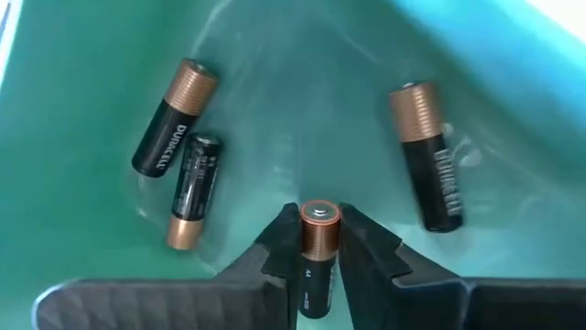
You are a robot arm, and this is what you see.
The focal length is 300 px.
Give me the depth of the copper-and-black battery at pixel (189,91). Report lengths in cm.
The copper-and-black battery at pixel (189,91) lies at roughly 10.2 centimetres from the camera.
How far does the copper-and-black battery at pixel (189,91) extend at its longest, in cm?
In real life, the copper-and-black battery at pixel (189,91) is about 4.7 centimetres long.
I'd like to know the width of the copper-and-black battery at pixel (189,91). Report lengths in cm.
The real-world width of the copper-and-black battery at pixel (189,91) is close to 1.3 centimetres.
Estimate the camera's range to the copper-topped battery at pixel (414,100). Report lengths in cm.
The distance from the camera to the copper-topped battery at pixel (414,100) is 8.8 centimetres.
